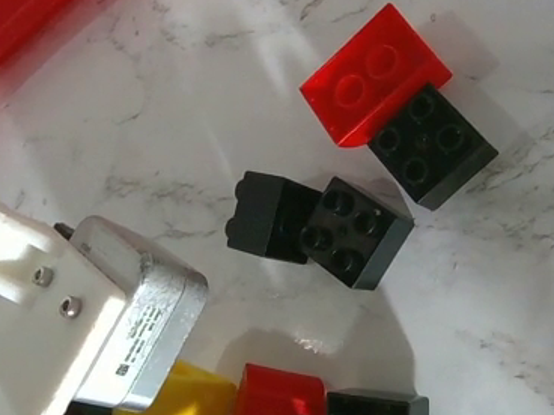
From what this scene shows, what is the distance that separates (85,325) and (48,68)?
283 mm

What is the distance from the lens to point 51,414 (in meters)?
0.143

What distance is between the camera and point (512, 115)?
21.1 cm

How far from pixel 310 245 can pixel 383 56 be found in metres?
0.076

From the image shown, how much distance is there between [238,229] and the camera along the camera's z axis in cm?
23.3

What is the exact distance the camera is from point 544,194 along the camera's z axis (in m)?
0.200

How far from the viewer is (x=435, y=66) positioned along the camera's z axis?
0.689 feet

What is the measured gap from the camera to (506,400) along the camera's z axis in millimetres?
196

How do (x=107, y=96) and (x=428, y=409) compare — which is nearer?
(x=428, y=409)

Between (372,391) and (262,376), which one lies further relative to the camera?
(262,376)

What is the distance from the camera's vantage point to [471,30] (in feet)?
0.736

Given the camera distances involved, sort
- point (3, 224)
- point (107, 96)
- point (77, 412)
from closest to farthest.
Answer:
point (3, 224)
point (77, 412)
point (107, 96)

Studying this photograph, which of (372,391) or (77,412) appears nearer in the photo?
(77,412)

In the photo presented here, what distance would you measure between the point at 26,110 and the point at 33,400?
28.6 centimetres

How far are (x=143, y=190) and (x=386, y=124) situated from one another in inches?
5.82

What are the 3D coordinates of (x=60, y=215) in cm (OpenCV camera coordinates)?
(-12.7, 0.5, 35.0)

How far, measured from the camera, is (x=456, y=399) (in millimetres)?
206

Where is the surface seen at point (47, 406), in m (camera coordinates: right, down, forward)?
(-0.055, 0.048, 0.142)

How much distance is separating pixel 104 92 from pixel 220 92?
89mm

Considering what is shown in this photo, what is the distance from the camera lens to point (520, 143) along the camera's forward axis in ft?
0.682

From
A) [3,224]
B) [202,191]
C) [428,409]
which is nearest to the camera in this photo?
[3,224]

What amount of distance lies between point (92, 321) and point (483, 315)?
133mm

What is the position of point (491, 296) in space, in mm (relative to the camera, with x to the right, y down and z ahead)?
(75, 31, 205)
